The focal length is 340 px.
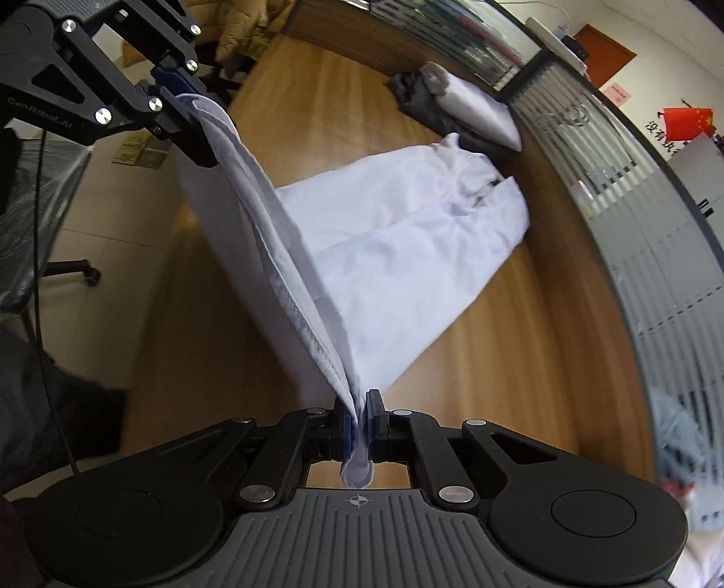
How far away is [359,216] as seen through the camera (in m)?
0.377

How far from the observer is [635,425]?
377 mm

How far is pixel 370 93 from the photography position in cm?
59.6

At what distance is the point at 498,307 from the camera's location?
477 mm

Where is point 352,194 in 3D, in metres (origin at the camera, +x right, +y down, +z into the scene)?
(-0.015, -0.144, 0.386)

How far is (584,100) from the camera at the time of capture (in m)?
0.523

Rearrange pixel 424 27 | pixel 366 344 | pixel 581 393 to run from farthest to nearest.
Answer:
pixel 424 27, pixel 581 393, pixel 366 344

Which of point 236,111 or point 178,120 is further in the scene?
point 236,111

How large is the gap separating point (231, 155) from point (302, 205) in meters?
0.227

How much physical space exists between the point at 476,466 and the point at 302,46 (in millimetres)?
829

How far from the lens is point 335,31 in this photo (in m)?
0.576

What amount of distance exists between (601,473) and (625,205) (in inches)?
24.45

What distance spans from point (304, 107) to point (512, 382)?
519 mm

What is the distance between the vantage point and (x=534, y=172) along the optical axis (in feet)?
2.074

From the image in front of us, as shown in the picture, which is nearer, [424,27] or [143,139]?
[424,27]

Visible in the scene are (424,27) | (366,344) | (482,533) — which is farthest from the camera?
(424,27)

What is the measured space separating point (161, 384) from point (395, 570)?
237 mm

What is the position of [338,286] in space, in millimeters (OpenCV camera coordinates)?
(-25, -28, 322)

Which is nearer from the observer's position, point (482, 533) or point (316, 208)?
point (482, 533)

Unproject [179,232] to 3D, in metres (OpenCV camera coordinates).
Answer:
(-0.175, -0.079, 0.279)

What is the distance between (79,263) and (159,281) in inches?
30.81

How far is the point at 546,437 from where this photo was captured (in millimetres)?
416

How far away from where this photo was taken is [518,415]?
402 mm
